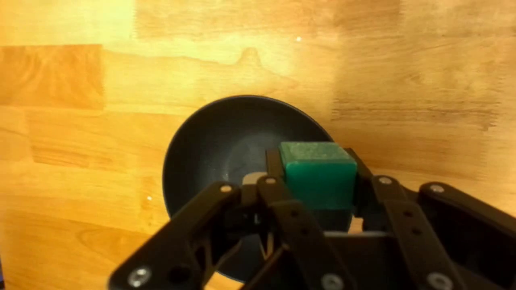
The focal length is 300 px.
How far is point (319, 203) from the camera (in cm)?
14.4
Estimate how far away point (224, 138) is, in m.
0.293
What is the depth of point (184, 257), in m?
0.084
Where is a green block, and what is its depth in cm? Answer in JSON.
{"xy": [320, 185], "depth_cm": 14.1}
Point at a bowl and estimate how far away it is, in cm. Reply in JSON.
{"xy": [214, 136], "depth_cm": 28.1}
